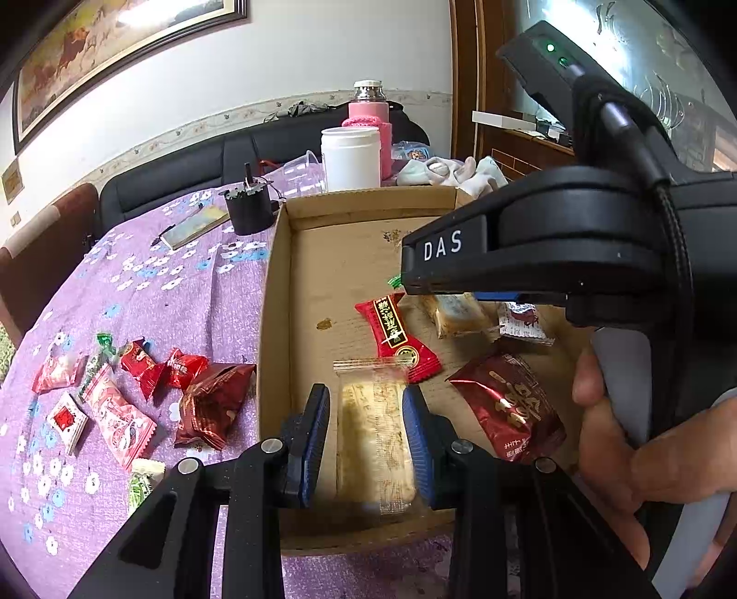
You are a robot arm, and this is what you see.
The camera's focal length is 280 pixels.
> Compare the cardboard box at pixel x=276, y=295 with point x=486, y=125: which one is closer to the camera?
the cardboard box at pixel x=276, y=295
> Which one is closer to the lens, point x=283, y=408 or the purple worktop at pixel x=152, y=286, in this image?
point x=283, y=408
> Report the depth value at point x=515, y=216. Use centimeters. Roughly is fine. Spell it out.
five centimetres
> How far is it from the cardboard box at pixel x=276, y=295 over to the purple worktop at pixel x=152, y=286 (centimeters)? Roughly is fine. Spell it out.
nineteen centimetres
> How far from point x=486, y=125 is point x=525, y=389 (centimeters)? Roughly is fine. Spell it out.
one hundred forty centimetres
